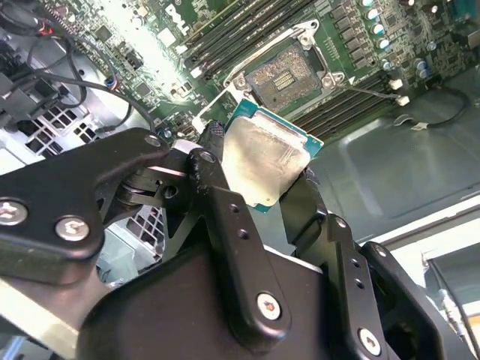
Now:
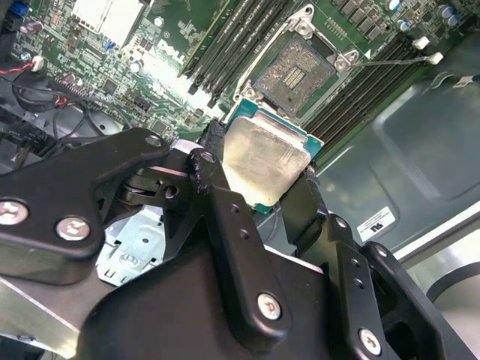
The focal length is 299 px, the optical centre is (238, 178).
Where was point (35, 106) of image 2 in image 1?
[14, 26]
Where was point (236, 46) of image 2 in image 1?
[241, 35]
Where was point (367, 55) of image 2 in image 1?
[350, 80]
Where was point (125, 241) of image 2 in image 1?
hidden
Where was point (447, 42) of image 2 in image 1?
[414, 90]
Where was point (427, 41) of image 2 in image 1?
[401, 84]
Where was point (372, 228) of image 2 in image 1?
hidden
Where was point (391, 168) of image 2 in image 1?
[347, 183]
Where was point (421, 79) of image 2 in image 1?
[386, 116]
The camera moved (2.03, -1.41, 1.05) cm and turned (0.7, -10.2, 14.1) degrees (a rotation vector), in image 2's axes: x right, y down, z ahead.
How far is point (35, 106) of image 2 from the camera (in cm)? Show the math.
In image 1: (14, 26)
Lens distortion: small
With the camera's turn undone = (14, 26) rotated by (-0.7, 10.2, -14.1) degrees = (63, 93)
Disparity in x = 63 - 35 = 28 px
Pixels from centre = 63 - 238 = -175 px
Depth = (focal length * move right - pixels from centre * move ahead) / disparity = (299 * 2.03 - (-175) * 1.05) / 28 = (606.97 - (-183.75)) / 28 = 790.72 / 28 = 28.2 cm
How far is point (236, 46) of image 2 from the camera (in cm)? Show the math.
In image 1: (241, 35)
Lens distortion: small
With the camera's turn undone = (241, 35) rotated by (-0.7, 10.2, -14.1) degrees = (259, 35)
Disparity in x = 259 - 236 = 23 px
Pixels from centre = 259 - 238 = 21 px
Depth = (focal length * move right - pixels from centre * move ahead) / disparity = (299 * 2.03 - 21 * 1.05) / 23 = (606.97 - 22.05) / 23 = 584.92 / 23 = 25.4 cm
